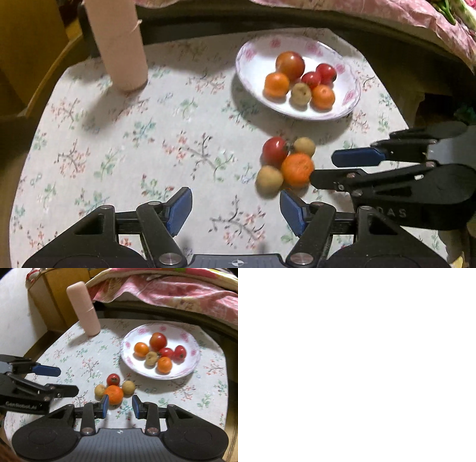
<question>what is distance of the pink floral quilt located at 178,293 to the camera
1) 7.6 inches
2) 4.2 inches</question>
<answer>1) 7.6 inches</answer>
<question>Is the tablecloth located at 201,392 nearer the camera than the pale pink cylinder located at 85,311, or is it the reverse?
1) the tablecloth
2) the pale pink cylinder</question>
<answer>1) the tablecloth</answer>
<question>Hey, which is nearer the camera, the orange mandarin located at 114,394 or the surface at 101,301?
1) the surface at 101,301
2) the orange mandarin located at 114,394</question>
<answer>2) the orange mandarin located at 114,394</answer>
